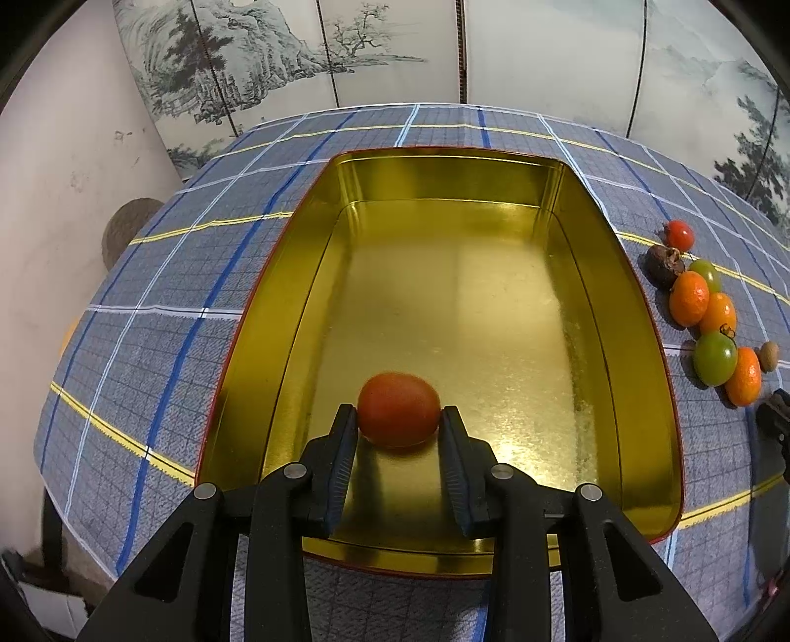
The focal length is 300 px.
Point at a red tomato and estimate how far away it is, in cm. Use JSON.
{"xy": [399, 409], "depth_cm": 10.0}
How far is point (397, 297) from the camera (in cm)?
17.6
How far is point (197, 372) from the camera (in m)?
0.163
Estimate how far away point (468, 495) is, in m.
0.069
